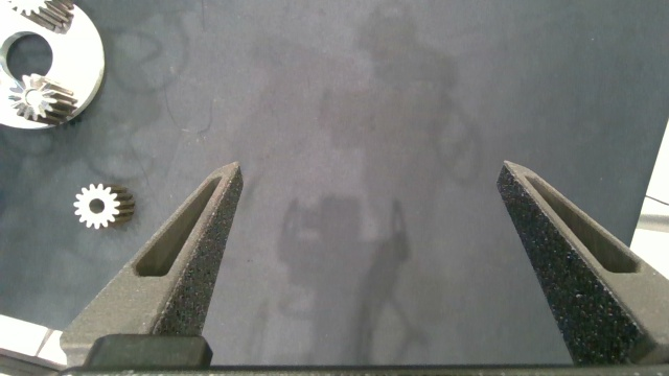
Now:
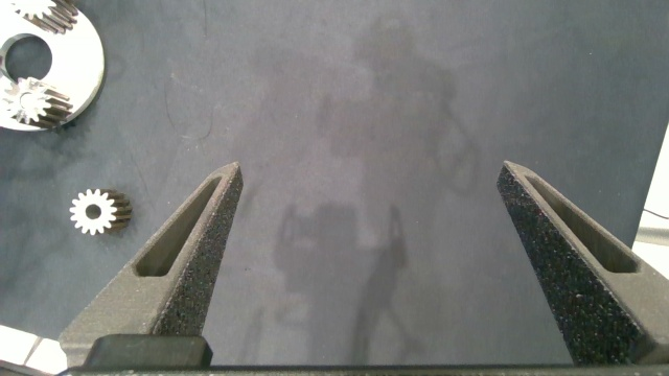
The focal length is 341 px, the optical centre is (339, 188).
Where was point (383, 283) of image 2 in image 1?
[384, 273]
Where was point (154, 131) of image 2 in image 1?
[154, 125]
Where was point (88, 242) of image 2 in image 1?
[93, 236]
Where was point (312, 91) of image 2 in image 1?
[311, 82]
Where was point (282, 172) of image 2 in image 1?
[283, 164]
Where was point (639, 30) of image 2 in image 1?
[643, 14]
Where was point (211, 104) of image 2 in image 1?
[211, 97]
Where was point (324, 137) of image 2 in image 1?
[324, 128]
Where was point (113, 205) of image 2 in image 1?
[116, 199]
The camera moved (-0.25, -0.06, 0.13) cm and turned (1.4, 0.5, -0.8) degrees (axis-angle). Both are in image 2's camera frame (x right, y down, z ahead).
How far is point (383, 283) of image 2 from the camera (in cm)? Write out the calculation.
In image 1: (384, 273)
Lens distortion: small
Without the rotation = (384, 273) rotated by (-1.4, -0.5, 0.8) degrees = (380, 282)
Shift in x = 380 - 383 = -3 px, too small to triangulate
Depth ≈ 34.1 cm
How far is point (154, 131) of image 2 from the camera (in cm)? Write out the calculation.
In image 1: (154, 125)
Lens distortion: small
Without the rotation = (154, 125) rotated by (-1.4, -0.5, 0.8) degrees = (152, 131)
Shift in x = 152 - 154 = -2 px, too small to triangulate
Depth ≈ 33.7 cm
